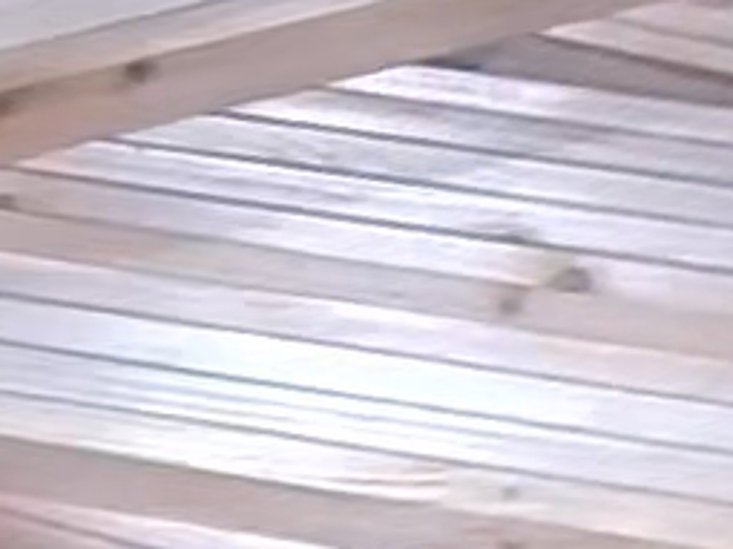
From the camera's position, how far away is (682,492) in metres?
0.550

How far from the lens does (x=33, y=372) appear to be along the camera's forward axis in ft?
1.834

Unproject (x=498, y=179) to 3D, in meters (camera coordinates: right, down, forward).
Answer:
(0.045, -0.033, 0.612)

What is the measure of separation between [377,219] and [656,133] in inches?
4.25

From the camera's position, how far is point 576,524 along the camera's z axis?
1.804ft

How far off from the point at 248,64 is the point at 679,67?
0.526 ft

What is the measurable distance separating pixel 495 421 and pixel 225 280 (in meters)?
0.100

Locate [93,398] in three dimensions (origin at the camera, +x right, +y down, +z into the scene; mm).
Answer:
(-87, 40, 556)

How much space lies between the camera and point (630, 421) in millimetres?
563

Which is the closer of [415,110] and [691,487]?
[691,487]

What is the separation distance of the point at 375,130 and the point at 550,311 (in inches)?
3.63

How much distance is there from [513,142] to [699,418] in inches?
4.74

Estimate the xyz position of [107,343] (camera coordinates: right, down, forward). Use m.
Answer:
(-0.084, 0.023, 0.568)

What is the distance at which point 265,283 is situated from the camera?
0.585 m

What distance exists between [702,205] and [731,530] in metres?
0.122

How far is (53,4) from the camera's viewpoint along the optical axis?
598 mm

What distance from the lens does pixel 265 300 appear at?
581mm

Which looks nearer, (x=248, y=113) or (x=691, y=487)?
(x=691, y=487)

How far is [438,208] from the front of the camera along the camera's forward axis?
23.79 inches

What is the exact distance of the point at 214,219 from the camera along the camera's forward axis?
0.596m
